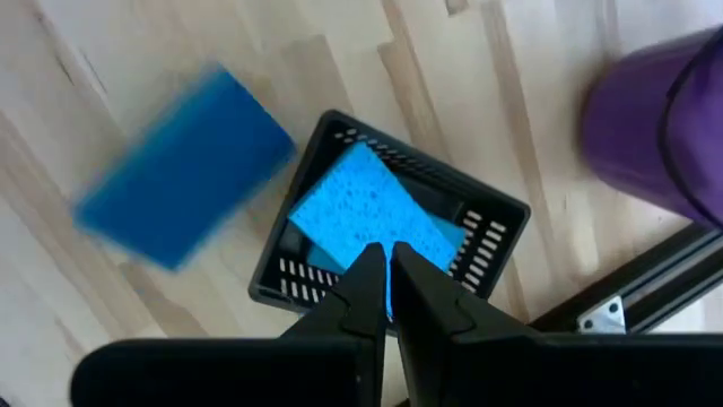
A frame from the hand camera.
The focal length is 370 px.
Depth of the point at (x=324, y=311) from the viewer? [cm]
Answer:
It's about 6.7cm away.
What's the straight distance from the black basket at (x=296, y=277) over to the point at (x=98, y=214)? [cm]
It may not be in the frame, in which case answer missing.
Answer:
About 12.7cm apart.
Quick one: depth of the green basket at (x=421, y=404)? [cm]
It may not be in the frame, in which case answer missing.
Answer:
missing
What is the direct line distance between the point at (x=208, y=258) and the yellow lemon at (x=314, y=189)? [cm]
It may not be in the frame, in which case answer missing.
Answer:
missing
